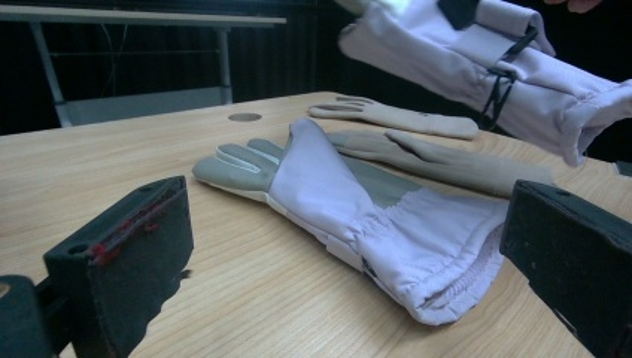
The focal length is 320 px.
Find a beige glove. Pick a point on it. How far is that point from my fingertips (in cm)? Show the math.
Where the fingertips would meet: pixel (343, 200), depth ~ 11.4 cm
Beige glove: pixel (349, 108), depth ~ 49.7 cm
Forward = object depth - fingertip depth = 49.7 - 11.4 = 38.3 cm
Right of the fingertips ~ 4.2 cm
Down from the fingertips ~ -11.7 cm
Straight-line distance = sqrt(forward**2 + right**2 + down**2) = sqrt(38.3**2 + 4.2**2 + (-11.7)**2) = 40.3 cm
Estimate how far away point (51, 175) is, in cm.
29.3
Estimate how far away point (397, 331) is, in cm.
15.8
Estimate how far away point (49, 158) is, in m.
0.33
